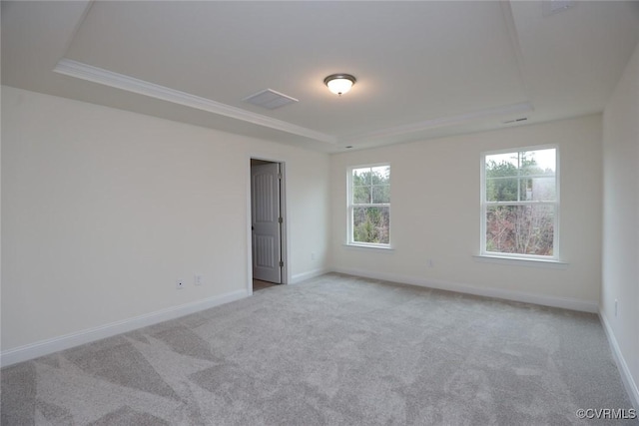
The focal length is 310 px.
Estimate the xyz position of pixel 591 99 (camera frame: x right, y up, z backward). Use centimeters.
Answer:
(269, 113, -308)

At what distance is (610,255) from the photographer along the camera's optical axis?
9.80 feet

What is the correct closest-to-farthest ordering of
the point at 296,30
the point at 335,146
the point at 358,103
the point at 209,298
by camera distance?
the point at 296,30, the point at 358,103, the point at 209,298, the point at 335,146

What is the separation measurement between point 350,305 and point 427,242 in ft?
5.73

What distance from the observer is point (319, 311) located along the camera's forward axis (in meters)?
3.80

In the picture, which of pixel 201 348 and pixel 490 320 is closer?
pixel 201 348

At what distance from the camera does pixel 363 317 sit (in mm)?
3580

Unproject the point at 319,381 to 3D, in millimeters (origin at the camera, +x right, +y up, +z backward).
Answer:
(-4, -1244, -2293)

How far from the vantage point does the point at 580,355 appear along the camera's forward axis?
2.64 metres

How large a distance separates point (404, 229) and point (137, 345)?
3954 mm

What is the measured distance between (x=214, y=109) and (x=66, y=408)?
9.17 feet

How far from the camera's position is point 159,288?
11.7 ft

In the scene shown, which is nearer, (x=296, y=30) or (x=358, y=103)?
(x=296, y=30)

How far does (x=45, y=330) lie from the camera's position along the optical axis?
277 centimetres

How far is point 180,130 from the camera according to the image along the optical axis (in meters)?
3.73

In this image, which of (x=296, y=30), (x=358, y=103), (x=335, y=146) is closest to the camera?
(x=296, y=30)

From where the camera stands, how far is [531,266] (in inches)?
158

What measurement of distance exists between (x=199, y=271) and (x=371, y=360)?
2.44 meters

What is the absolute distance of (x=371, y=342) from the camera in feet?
9.62

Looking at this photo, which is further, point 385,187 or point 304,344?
point 385,187

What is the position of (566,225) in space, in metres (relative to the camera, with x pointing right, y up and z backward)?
(3.02, -0.16, -3.80)

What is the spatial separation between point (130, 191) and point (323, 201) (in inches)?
132

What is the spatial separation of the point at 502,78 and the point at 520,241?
237cm
